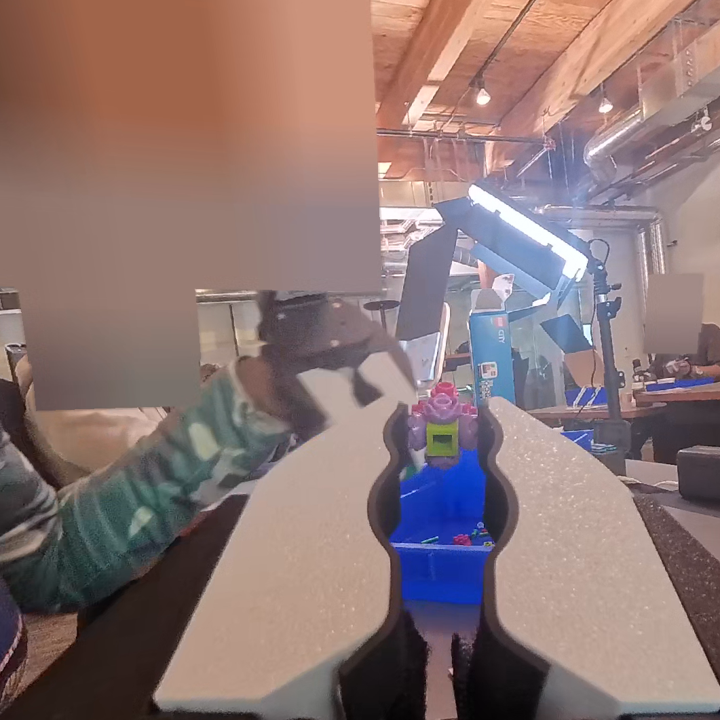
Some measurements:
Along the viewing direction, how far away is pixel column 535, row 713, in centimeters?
Approximately 6.3 centimeters.

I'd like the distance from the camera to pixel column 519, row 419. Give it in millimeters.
Approximately 113 millimeters.

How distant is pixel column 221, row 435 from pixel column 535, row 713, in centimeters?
Approximately 36.1 centimeters.

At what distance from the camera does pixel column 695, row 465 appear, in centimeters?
Approximately 58.5 centimeters.

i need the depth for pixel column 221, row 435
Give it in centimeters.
Approximately 40.4 centimeters.

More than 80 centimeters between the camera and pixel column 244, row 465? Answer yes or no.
No.

